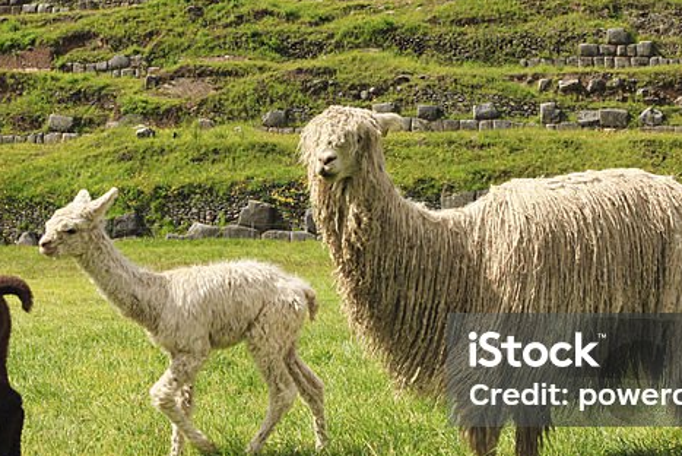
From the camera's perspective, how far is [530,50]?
3964cm

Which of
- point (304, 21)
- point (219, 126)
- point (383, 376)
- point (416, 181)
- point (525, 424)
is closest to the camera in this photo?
point (525, 424)

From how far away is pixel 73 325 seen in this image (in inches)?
566

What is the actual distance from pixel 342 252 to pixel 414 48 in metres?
34.8

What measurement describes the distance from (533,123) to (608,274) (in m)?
28.8

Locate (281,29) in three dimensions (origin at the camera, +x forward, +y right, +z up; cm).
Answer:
(4229, -274, 902)

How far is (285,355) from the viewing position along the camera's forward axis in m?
7.29

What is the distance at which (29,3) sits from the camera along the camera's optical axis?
164ft

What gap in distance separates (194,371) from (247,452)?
72 centimetres

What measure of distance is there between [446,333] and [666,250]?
1599 millimetres

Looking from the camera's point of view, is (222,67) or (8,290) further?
(222,67)

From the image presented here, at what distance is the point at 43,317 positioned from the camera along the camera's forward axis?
15.4 meters

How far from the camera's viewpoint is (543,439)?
22.6 ft

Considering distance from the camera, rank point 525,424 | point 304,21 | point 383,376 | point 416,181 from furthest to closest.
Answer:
1. point 304,21
2. point 416,181
3. point 383,376
4. point 525,424

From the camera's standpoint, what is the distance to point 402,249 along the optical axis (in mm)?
6428

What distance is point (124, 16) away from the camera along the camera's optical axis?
4517 cm

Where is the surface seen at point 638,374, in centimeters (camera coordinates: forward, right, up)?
(659, 205, -101)

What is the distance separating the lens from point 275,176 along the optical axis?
2930 cm

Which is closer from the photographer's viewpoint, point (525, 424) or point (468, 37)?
point (525, 424)

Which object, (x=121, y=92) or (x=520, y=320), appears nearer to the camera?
(x=520, y=320)

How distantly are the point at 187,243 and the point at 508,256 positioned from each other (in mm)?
21416

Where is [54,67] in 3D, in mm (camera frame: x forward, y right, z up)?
(42967, -13377, 7474)

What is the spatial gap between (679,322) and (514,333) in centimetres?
114
